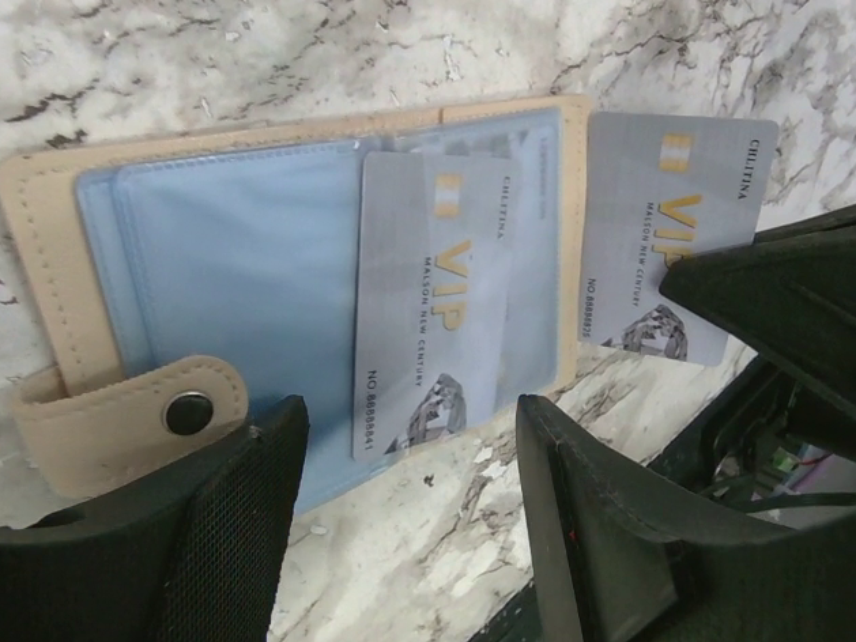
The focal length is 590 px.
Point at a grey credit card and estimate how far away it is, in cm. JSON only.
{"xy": [681, 169], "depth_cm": 18.4}
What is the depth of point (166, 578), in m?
0.070
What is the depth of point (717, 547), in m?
0.045
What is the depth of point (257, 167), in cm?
13.2
